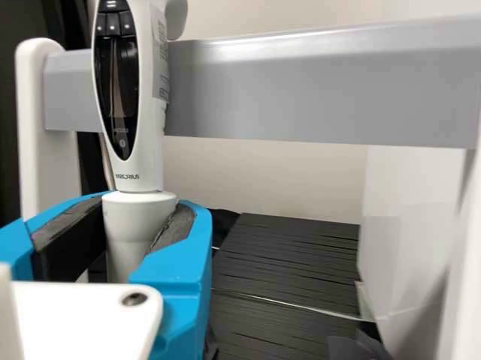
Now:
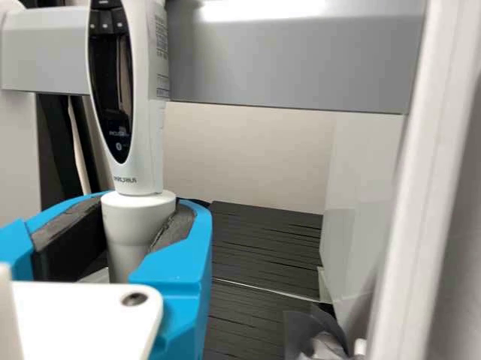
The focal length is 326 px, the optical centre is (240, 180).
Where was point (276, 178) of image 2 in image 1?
[304, 187]
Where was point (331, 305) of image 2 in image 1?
[374, 324]
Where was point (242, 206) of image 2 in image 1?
[271, 217]
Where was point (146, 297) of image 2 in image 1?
on the gripper
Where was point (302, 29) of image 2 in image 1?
[351, 63]
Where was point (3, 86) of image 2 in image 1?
[45, 126]
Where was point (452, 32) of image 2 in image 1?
out of view
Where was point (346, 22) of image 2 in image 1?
[400, 55]
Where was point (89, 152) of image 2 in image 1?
hidden
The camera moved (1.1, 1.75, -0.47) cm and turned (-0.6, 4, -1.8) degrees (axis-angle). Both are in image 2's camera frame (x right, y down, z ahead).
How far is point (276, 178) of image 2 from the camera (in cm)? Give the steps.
Same point in image 1: (304, 187)
Lens distortion: small
Corrected for the turn = (304, 187) rotated by (0.6, -4, 1.8) degrees = (280, 185)
Shift in y = 185 - 178 = 7 px, too small to triangulate
Depth: about 88.2 cm
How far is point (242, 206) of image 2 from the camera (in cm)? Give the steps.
Same point in image 1: (271, 217)
Lens distortion: small
Corrected for the turn = (271, 217) rotated by (0.6, -4, 1.8) degrees = (247, 214)
Shift in y = 214 - 206 = 8 px, too small to triangulate
Depth: about 75.7 cm
